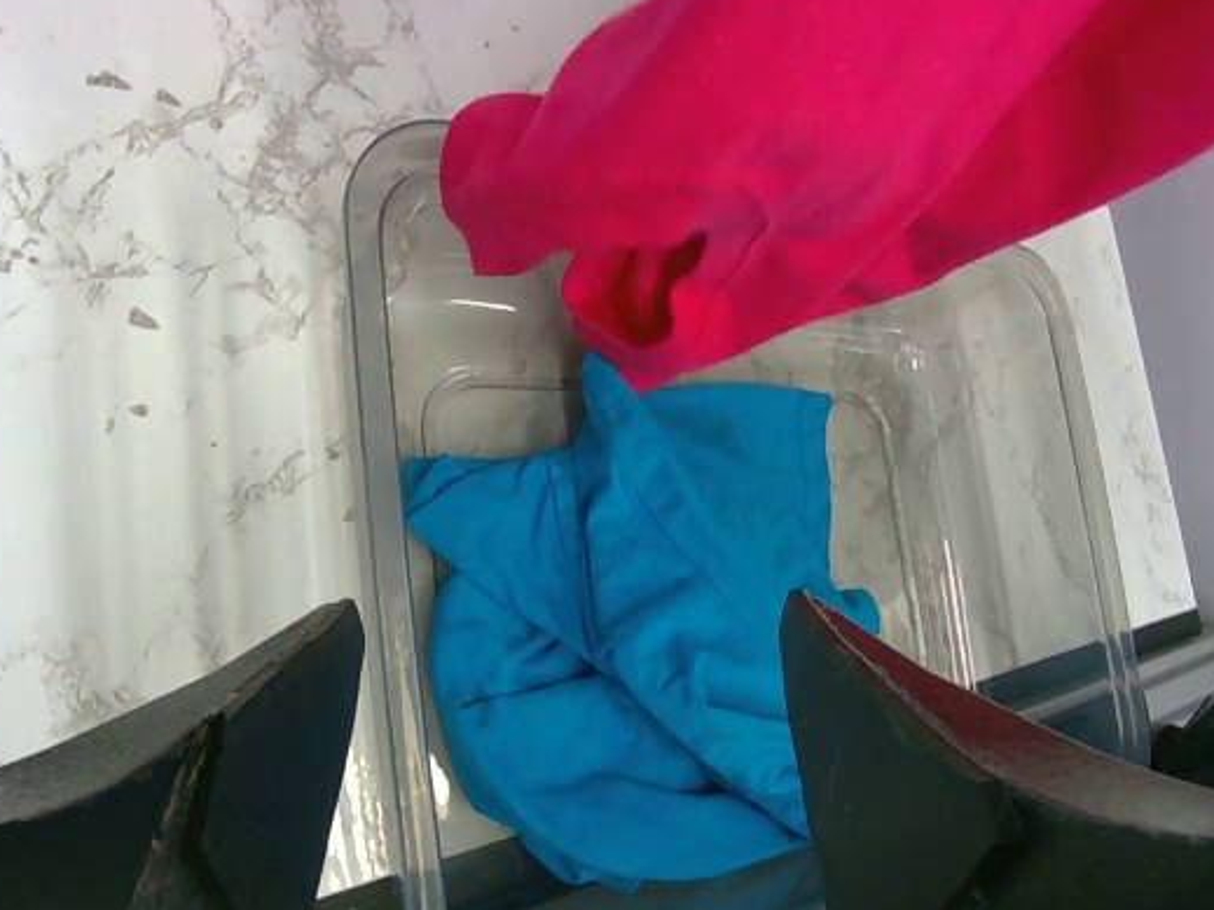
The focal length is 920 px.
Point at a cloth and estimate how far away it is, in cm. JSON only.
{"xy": [628, 562], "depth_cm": 37.3}
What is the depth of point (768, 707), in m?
0.38
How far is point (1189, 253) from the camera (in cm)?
76.9
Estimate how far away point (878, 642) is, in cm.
12.2
